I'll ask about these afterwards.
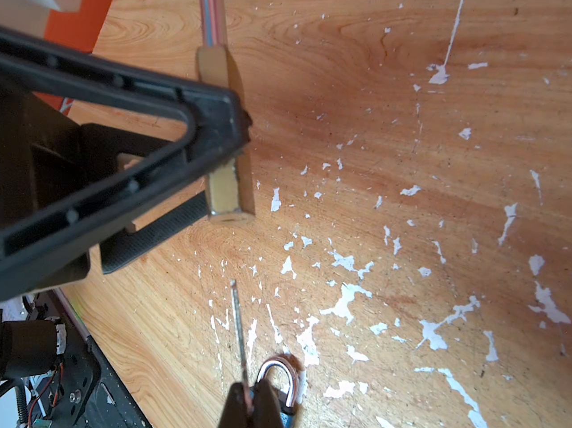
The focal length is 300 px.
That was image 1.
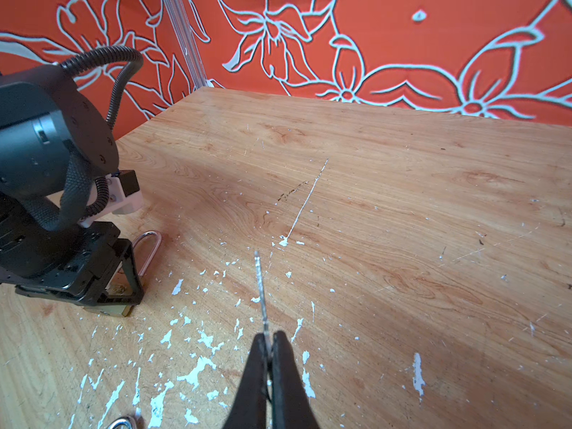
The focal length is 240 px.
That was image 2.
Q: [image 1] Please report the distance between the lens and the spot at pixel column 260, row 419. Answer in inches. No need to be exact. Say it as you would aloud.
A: three inches
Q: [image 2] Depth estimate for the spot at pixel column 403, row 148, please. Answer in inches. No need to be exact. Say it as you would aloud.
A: sixteen inches
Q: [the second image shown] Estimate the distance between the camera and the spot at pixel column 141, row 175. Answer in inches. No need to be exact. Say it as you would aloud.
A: eighteen inches
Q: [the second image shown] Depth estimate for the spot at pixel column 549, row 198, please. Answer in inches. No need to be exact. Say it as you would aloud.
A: twelve inches
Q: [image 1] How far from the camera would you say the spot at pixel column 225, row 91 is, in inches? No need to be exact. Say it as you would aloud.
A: three inches
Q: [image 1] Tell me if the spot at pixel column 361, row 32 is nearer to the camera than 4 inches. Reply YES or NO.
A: NO
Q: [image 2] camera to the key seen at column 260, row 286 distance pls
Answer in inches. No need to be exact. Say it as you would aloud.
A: ten inches
